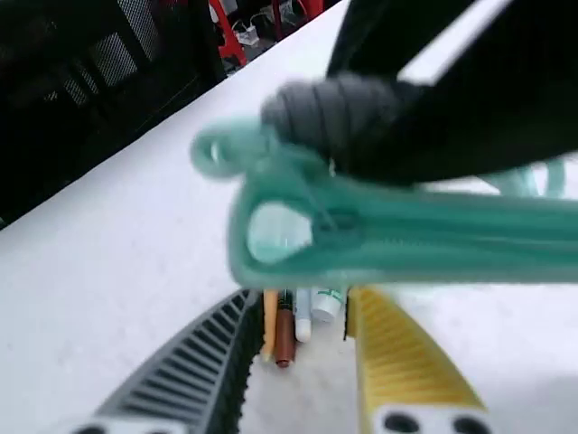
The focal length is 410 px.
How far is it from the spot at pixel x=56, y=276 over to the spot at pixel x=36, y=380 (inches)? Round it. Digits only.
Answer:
4
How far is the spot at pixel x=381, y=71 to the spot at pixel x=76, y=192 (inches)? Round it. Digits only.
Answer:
16
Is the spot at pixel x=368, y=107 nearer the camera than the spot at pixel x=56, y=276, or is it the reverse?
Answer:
spot at pixel x=368, y=107
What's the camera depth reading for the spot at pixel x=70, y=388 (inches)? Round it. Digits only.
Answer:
12
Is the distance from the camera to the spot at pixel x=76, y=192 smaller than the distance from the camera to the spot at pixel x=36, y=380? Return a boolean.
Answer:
False
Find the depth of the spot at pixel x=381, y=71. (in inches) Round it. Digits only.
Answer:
4
